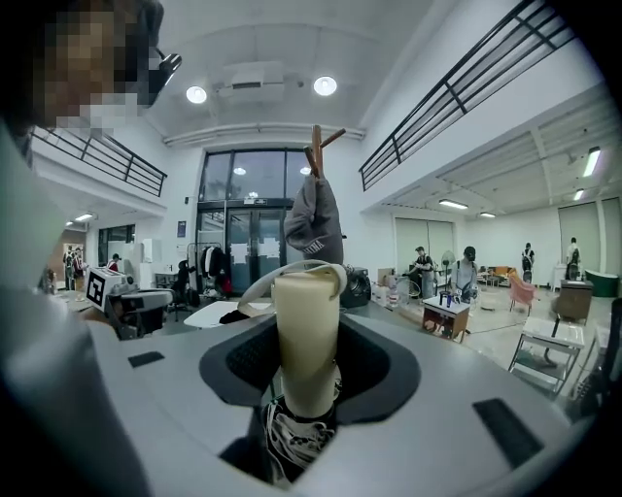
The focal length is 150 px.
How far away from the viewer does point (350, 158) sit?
3.79 m

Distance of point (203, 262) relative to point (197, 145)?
3.56 m

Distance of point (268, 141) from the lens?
3.49 m

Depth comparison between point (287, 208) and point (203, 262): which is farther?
Point (287, 208)

